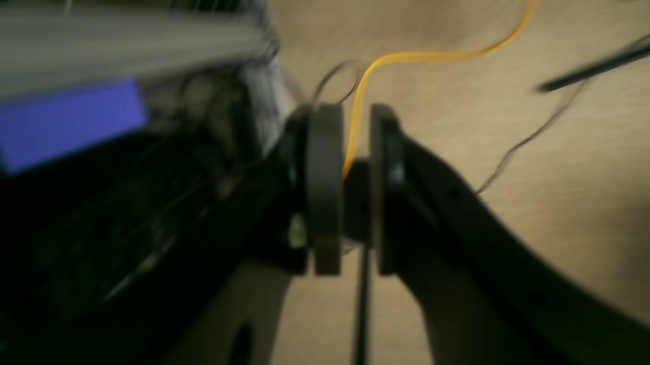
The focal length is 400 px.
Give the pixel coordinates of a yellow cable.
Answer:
[454,56]

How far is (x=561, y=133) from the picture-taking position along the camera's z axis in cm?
71.6

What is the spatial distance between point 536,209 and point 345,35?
508 mm

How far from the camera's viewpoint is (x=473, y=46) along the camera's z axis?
683mm

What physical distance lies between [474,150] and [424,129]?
105 mm

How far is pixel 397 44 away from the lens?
0.706 meters

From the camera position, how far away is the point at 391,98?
0.746 metres

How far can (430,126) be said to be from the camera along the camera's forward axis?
75.4cm

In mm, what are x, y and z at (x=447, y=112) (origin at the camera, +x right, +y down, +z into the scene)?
(233, -133, 738)

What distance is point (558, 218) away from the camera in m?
0.780

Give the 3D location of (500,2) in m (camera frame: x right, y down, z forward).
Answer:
(0.302, -0.310, 0.650)

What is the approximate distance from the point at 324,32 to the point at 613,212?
664mm

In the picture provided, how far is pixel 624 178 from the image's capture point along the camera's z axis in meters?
0.727

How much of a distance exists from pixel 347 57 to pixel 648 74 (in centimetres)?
53.4

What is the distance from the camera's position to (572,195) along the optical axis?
75.7cm
